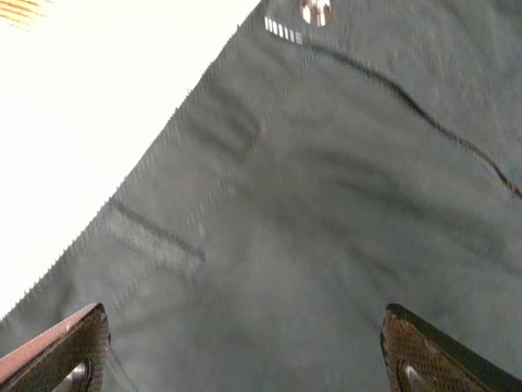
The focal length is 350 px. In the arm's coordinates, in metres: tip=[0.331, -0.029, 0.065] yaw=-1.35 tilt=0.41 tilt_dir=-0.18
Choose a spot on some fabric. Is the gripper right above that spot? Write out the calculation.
Fabric: at (364, 194)
Where the gripper would land: (218, 250)
Error right in the picture ~ 0.080 m
Error up in the picture ~ 0.028 m
Picture right, in the arm's axes = (cos(yaw), sin(yaw)) = (cos(-1.35), sin(-1.35)) = (0.219, -0.976)
Picture up, in the arm's axes = (-sin(yaw), cos(yaw)) = (0.976, 0.219)
Move = error right * picture right + error up * picture up = 0.080 * (0.219, -0.976) + 0.028 * (0.976, 0.219) = (0.045, -0.072) m
Target = tip + move = (0.331, -0.029) + (0.045, -0.072) = (0.376, -0.101) m
Distance to move = sqrt(0.045**2 + (-0.072)**2) = 0.085 m
Lined up (within 0.02 m)? 0.085 >= 0.02, so no
